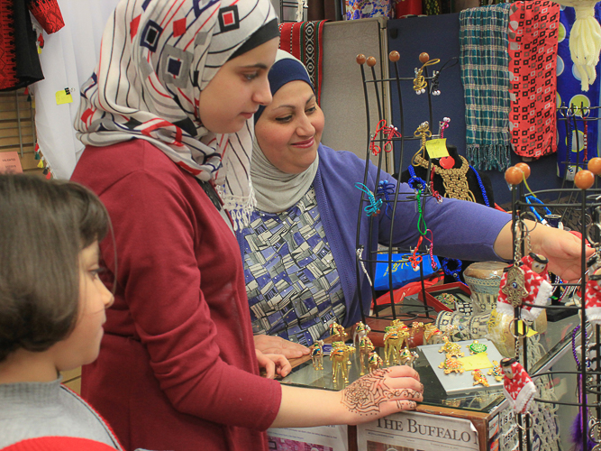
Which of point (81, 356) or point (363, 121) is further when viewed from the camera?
point (363, 121)

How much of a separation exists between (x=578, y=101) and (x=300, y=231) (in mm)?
1852

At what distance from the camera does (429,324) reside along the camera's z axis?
4.01 ft

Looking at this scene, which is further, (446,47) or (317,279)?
(446,47)

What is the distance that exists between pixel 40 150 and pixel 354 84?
1.58 m

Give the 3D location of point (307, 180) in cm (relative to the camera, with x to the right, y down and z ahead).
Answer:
(2, -11, 142)

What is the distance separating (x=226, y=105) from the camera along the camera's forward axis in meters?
0.86

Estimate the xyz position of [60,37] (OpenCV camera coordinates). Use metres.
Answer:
(-0.94, -0.74, 2.24)

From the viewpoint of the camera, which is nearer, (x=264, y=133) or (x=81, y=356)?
(x=81, y=356)

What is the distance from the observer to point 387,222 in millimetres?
1474

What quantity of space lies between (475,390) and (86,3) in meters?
2.16

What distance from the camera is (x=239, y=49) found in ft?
2.72

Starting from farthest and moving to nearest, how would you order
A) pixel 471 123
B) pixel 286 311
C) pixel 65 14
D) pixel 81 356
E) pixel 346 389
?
pixel 471 123 > pixel 65 14 > pixel 286 311 > pixel 346 389 > pixel 81 356

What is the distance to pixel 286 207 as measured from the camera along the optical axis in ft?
4.50

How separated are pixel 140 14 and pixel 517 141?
228cm

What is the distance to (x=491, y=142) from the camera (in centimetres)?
279

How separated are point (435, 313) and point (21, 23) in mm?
1779

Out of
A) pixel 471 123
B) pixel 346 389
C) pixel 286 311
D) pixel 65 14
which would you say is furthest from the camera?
pixel 471 123

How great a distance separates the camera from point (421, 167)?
2.30 metres

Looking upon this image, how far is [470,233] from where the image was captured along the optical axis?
52.3 inches

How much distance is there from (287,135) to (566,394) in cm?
83

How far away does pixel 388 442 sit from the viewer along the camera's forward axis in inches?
37.4

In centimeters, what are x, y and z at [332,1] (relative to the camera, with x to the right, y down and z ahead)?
(17, -121, 303)
